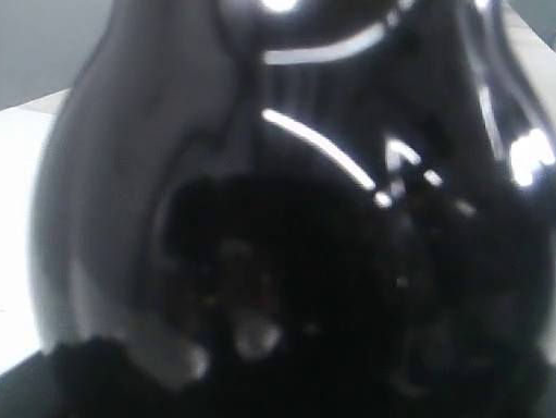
**Question:** How far does point (48, 25) lie from the point of view of this shot? Round it.
**Answer:** 39 inches

**Question:** distance camera point (53, 38)
Round it.
**Answer:** 40 inches

**Question:** What is the Euclidean distance between point (48, 25) and point (548, 3)? Round it.
**Answer:** 85 inches

**Question:** Measure point (26, 281) to point (531, 5), straight line. Round it.
**Answer:** 102 inches

**Question:** Give me the range from the camera to point (539, 51). Round it.
**Answer:** 43 inches

